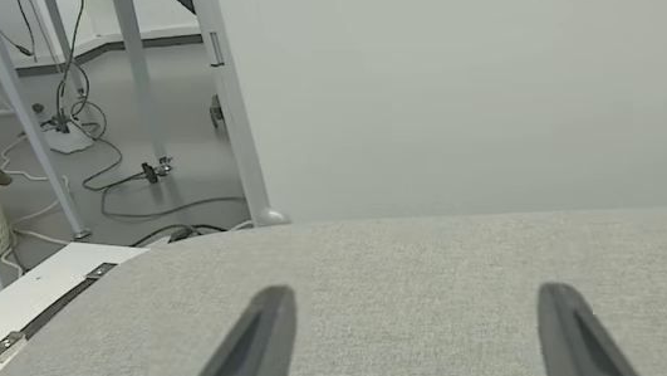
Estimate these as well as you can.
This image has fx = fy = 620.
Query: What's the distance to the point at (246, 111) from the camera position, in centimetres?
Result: About 71.0 centimetres.
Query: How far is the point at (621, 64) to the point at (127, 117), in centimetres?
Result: About 186.0 centimetres.
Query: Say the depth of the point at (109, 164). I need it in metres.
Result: About 1.784 metres.
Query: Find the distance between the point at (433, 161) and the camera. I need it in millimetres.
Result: About 671 millimetres.
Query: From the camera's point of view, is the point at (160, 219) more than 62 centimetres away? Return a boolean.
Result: True
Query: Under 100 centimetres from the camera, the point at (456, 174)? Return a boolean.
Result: True
